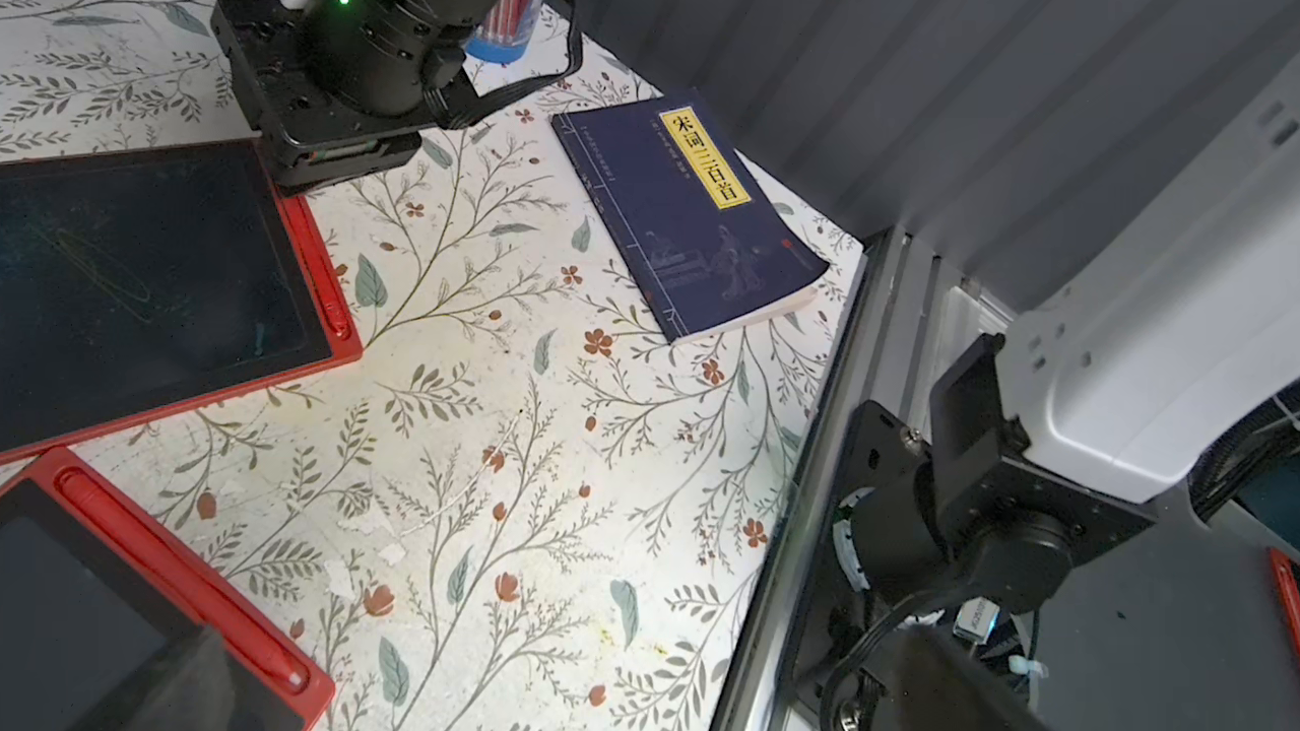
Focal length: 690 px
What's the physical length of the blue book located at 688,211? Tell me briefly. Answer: Somewhere around 187 millimeters.
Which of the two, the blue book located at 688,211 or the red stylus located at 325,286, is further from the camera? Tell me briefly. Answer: Looks like the blue book.
